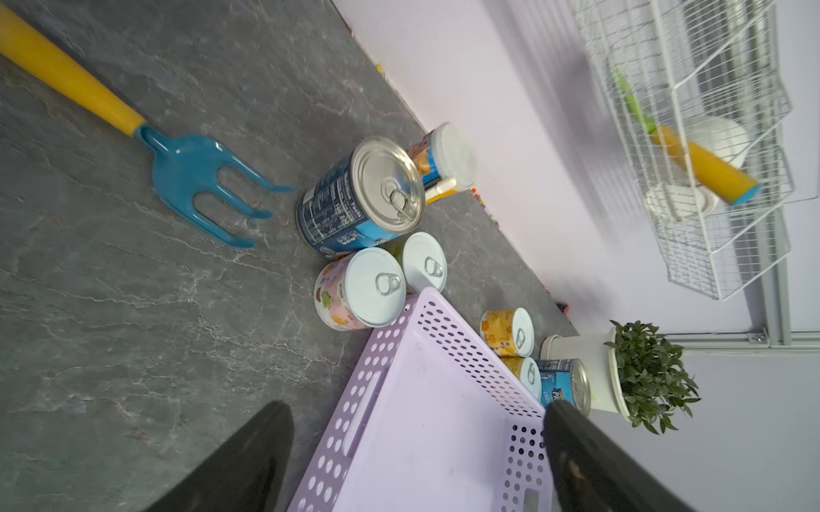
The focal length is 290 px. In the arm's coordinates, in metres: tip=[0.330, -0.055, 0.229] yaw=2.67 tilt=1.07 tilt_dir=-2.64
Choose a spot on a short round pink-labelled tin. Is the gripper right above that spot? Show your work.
Short round pink-labelled tin: pixel (360, 289)
Spot straight below the gripper: (226, 383)
Gap right in the picture: about 0.081 m
Gap up in the picture: about 0.077 m
Picture right, in the arm's axes = (cos(yaw), sin(yaw)) = (cos(2.67), sin(2.67)) = (-0.891, 0.454)
Picture up, in the arm's axes = (-sin(yaw), cos(yaw)) = (-0.454, -0.891)
Move = gap right * picture right + gap up * picture up = 0.081 * (-0.891, 0.454) + 0.077 * (-0.454, -0.891) = (-0.107, -0.032) m
Goal = tip + move = (0.330, -0.055) + (-0.107, -0.032) = (0.223, -0.087) m
Length of the move = sqrt((-0.107)^2 + (-0.032)^2) = 0.112 m
Lined up (within 0.02 m)? 0.112 >= 0.02, so no
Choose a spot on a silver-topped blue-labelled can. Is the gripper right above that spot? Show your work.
Silver-topped blue-labelled can: pixel (363, 205)
Spot straight below the gripper: (226, 383)
Gap right in the picture: about 0.047 m
Gap up in the picture: about 0.131 m
Picture right, in the arm's axes = (cos(yaw), sin(yaw)) = (cos(2.67), sin(2.67)) = (-0.891, 0.454)
Picture up, in the arm's axes = (-sin(yaw), cos(yaw)) = (-0.454, -0.891)
Move = gap right * picture right + gap up * picture up = 0.047 * (-0.891, 0.454) + 0.131 * (-0.454, -0.891) = (-0.101, -0.095) m
Goal = tip + move = (0.330, -0.055) + (-0.101, -0.095) = (0.229, -0.150) m
Length of the move = sqrt((-0.101)^2 + (-0.095)^2) = 0.139 m
Lined up (within 0.02 m)? 0.139 >= 0.02, so no
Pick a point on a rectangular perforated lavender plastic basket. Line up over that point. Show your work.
Rectangular perforated lavender plastic basket: pixel (434, 440)
Spot straight below the gripper: (226, 383)
Gap right in the picture: about 0.247 m
Gap up in the picture: about -0.073 m
Picture right, in the arm's axes = (cos(yaw), sin(yaw)) = (cos(2.67), sin(2.67)) = (-0.891, 0.454)
Picture up, in the arm's axes = (-sin(yaw), cos(yaw)) = (-0.454, -0.891)
Move = gap right * picture right + gap up * picture up = 0.247 * (-0.891, 0.454) + (-0.073) * (-0.454, -0.891) = (-0.187, 0.177) m
Goal = tip + move = (0.330, -0.055) + (-0.187, 0.177) = (0.143, 0.122) m
Length of the move = sqrt((-0.187)^2 + 0.177^2) = 0.257 m
Already lined up (within 0.02 m)? 0.257 >= 0.02, so no
